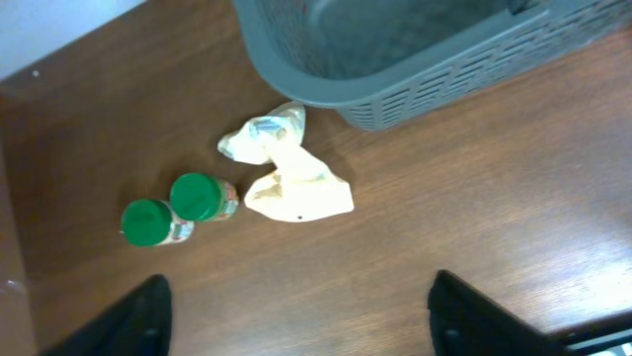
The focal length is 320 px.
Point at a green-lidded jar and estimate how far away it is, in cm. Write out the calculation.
Location: (152, 226)
Endpoints: (158, 200), (158, 244)
Span in the image = 244 - 200 = 44 px
Physical span: about 6.2 cm
Depth = focal length * physical span / span in the image = 320 * 6.2 / 44 = 45.1 cm
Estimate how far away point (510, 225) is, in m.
0.421
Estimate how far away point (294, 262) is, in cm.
47.9
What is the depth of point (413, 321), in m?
0.433
